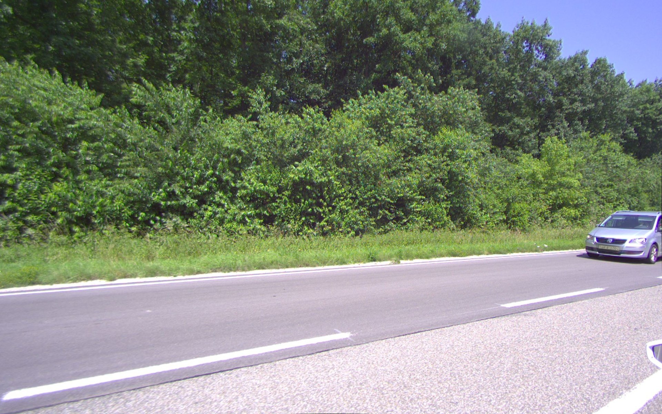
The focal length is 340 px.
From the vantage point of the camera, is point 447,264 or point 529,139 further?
point 529,139

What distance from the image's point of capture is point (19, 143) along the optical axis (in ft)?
31.6

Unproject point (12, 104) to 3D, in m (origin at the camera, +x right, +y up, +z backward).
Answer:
(-9.20, 2.91, -9.73)

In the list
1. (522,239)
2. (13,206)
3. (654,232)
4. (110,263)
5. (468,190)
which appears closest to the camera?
(110,263)

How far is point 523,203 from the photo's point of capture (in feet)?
64.8

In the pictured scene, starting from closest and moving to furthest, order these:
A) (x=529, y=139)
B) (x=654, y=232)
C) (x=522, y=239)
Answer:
(x=654, y=232)
(x=522, y=239)
(x=529, y=139)

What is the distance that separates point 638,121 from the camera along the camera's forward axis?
47.3 metres

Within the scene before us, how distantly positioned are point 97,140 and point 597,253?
703 inches

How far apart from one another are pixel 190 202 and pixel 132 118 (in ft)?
12.1

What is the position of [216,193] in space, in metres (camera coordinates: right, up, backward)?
(-4.16, 0.55, -12.05)

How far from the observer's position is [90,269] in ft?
23.5

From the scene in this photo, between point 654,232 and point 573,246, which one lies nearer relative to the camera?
point 654,232

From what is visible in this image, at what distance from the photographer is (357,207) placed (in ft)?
48.7

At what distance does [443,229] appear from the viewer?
14.6 meters

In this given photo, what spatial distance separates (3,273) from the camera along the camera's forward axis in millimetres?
6467

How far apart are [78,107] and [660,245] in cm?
1934

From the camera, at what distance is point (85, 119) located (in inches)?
387

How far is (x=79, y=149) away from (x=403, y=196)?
12060mm

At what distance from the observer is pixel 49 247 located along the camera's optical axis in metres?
8.38

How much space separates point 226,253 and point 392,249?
17.4ft

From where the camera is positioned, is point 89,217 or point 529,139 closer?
point 89,217

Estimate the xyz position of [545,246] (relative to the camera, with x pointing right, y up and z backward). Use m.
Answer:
(8.90, -1.51, -14.26)

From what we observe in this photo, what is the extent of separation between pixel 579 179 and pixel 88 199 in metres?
27.5
